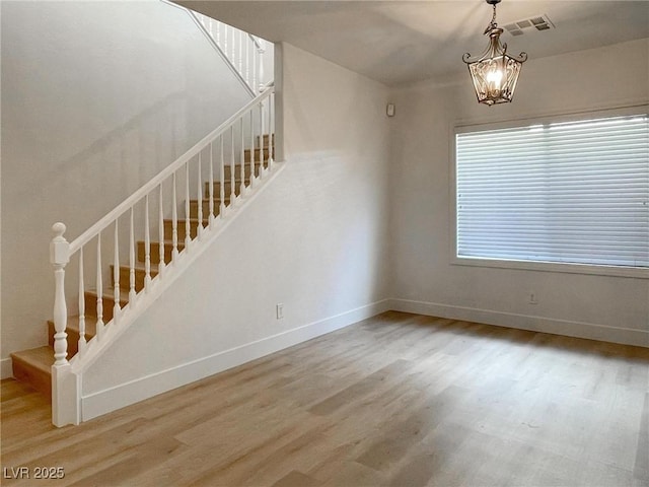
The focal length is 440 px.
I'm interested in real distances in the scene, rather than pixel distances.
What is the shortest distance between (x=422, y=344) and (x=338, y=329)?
97cm

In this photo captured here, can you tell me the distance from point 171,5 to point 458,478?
192 inches

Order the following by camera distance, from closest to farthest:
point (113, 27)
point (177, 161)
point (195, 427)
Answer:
point (195, 427)
point (177, 161)
point (113, 27)

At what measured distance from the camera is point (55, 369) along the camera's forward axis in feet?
8.78

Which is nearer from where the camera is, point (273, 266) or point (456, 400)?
point (456, 400)

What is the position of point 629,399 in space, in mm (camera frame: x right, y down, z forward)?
(2068, 1056, 3016)

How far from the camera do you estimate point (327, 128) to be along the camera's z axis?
469 centimetres

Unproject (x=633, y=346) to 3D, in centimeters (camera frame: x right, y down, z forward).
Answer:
(291, 97, 419)

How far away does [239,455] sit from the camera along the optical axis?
2342mm

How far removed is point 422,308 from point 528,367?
194cm

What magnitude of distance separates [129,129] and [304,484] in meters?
3.52

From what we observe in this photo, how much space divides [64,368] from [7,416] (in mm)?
506

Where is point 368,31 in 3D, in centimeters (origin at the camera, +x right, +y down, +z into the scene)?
(38, -183, 384)

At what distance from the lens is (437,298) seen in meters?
5.42

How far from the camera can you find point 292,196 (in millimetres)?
4266

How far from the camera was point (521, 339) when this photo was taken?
445 centimetres

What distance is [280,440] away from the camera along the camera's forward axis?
248 cm

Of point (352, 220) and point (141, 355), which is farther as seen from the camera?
point (352, 220)

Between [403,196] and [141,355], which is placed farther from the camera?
[403,196]

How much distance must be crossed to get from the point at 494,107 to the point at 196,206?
339 centimetres

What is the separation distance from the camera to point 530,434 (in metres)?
2.54

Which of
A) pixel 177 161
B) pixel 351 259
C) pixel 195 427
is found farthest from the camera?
pixel 351 259

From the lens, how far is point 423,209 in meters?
5.49
